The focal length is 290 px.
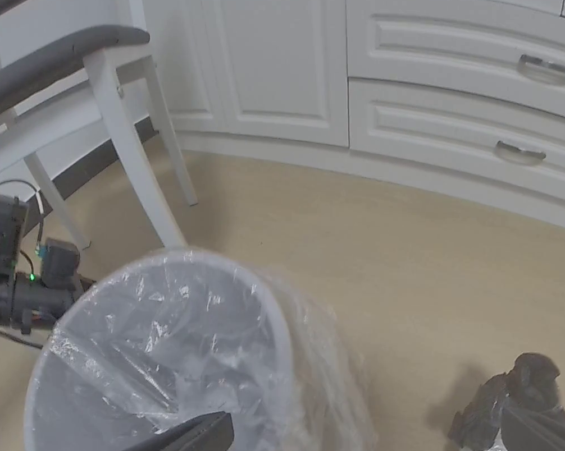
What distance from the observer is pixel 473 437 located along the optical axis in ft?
0.676

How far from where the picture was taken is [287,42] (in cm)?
64.9

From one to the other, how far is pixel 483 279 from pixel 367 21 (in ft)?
1.838

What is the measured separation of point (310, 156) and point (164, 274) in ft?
2.104

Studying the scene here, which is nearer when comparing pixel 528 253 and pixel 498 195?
pixel 528 253

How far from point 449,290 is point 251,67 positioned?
713 millimetres

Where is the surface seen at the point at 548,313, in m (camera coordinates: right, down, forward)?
(0.459, 0.143, 0.355)

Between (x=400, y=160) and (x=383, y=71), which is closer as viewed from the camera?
(x=383, y=71)

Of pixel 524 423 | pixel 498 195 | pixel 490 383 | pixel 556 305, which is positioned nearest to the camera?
pixel 524 423

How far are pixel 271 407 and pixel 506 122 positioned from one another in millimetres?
639

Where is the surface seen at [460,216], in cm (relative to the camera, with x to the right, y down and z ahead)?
(40.7, -3.2, 59.3)

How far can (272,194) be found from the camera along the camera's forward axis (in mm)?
779

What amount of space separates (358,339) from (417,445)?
0.180 m

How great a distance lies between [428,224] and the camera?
589 millimetres

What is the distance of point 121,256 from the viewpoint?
70.2 centimetres

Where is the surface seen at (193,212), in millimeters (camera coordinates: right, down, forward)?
(-234, -36, 783)

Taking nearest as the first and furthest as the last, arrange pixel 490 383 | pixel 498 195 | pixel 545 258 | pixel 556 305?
pixel 490 383 → pixel 556 305 → pixel 545 258 → pixel 498 195

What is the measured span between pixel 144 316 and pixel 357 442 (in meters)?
0.231

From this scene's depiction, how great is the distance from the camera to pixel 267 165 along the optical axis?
2.994ft

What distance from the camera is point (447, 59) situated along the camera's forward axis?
0.470m

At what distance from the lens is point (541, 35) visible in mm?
337

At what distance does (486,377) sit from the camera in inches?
12.30

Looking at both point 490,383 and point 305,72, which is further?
point 305,72
